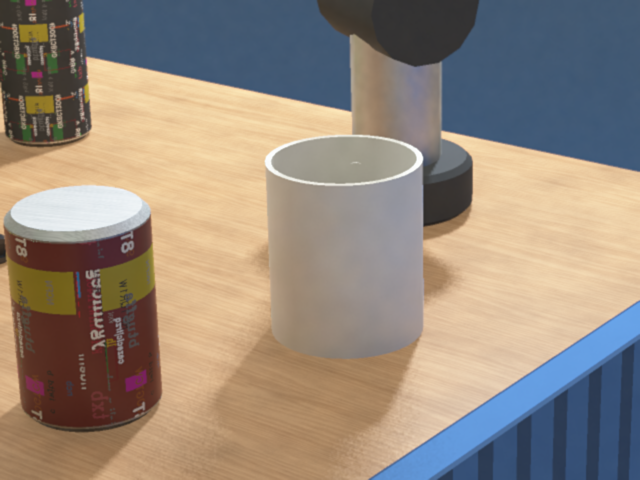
Relative to the camera, the spot at [562, 172] sits at a depth of 1265 millimeters.
The can at pixel [84, 307] appears at a camera distance of 883 millimeters.
As far as I can tell, the spot at [134, 29] is 5418 millimeters from the camera.
Of the mug at pixel [345, 245] and the spot at [8, 49], the one sitting further away is the spot at [8, 49].
The direct distance between the can at pixel [84, 307] and the spot at [562, 172] works out to 484 millimeters.
The spot at [390, 83] appears at a camera distance of 1152 millimeters.
From the viewpoint of this photo, the spot at [285, 307] is 993 millimeters away.
